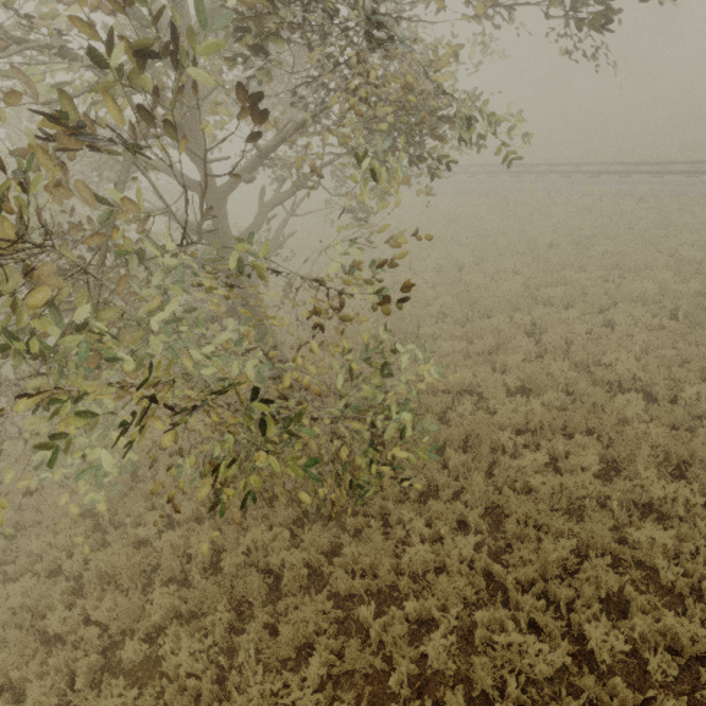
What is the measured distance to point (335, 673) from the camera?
21.2 ft

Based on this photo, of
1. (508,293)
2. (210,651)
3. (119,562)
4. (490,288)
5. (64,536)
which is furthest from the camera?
(490,288)

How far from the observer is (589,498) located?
326 inches

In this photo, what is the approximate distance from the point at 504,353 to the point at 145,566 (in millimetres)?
8968

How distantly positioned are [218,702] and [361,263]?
6234mm

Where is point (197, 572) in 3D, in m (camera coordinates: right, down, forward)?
(-2.66, 3.68, 8.06)

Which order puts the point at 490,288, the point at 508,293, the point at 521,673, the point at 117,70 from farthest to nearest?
1. the point at 490,288
2. the point at 508,293
3. the point at 521,673
4. the point at 117,70

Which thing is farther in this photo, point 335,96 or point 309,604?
point 309,604

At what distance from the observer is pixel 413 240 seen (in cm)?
1921

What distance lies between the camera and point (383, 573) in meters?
7.40

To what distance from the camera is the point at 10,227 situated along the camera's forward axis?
9.91 feet

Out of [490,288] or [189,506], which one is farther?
[490,288]

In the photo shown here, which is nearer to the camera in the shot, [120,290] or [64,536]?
[120,290]

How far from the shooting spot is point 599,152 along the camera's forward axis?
26.3 meters

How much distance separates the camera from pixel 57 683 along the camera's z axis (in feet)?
22.2

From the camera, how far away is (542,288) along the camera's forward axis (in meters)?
13.9

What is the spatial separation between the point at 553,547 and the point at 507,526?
2.61 ft

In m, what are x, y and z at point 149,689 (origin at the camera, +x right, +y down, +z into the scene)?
(-2.84, 4.62, 6.69)

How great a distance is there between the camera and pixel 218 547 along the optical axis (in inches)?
335

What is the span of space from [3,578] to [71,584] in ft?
5.72

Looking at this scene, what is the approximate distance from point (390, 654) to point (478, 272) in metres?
11.9

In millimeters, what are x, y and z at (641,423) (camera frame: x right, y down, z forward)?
(5181, 1232, 8608)
